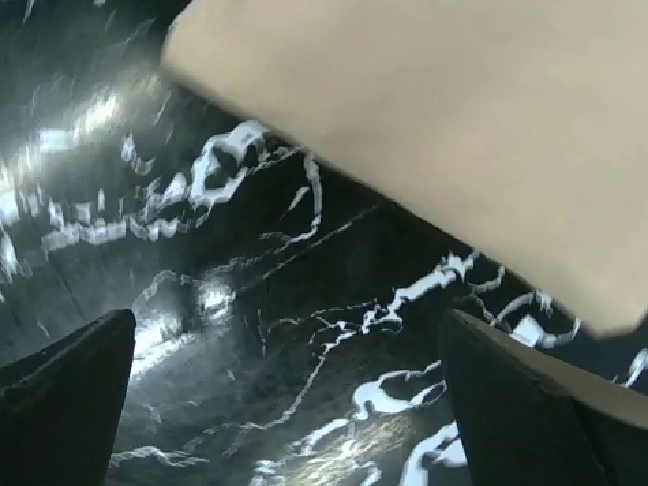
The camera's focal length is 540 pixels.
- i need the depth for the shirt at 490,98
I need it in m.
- 0.228 meters, roughly.
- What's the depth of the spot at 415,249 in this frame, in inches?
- Its depth is about 9.7 inches.
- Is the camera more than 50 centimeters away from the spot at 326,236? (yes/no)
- No.
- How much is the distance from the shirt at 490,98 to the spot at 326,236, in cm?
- Approximately 9.0 centimeters.
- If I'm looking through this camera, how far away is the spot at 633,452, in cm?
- 6.8 centimeters, roughly.
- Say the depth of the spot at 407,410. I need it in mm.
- Around 251 millimeters.
